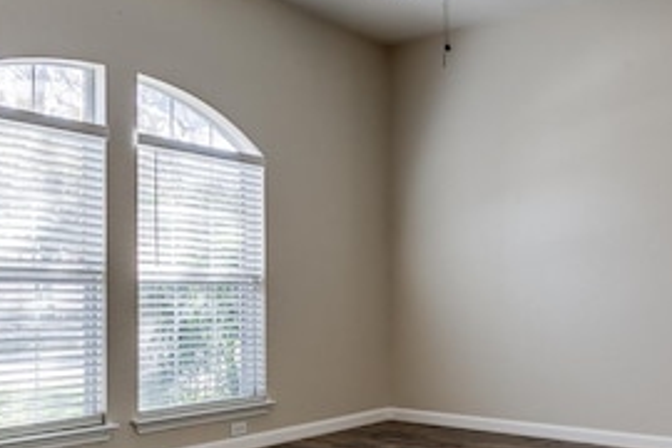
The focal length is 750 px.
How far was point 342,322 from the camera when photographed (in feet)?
18.3

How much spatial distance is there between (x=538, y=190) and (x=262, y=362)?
223 centimetres

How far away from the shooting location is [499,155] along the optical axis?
5.41 m

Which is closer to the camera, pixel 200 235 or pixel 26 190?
pixel 26 190

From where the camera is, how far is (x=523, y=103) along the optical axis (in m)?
5.30

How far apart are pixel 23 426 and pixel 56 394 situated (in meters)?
0.22

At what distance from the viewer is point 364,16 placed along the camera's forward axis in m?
5.50

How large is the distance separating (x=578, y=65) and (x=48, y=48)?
10.6ft

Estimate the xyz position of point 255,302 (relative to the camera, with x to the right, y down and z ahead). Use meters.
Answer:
(-0.52, 0.53, 5.00)

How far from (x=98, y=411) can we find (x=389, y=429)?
222 centimetres

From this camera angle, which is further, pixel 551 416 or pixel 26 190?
pixel 551 416

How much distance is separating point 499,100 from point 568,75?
550 mm

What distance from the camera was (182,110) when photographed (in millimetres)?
4729

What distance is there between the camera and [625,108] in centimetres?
479

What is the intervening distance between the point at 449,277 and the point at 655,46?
213 centimetres

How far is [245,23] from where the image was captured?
5.03 meters

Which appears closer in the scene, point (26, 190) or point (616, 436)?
point (26, 190)

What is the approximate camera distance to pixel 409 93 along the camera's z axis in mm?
6008

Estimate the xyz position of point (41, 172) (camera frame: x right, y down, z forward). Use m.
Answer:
(-1.47, -0.24, 3.97)

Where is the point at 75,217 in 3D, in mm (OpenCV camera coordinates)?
(-1344, -15, 4083)

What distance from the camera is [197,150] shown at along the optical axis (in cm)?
469
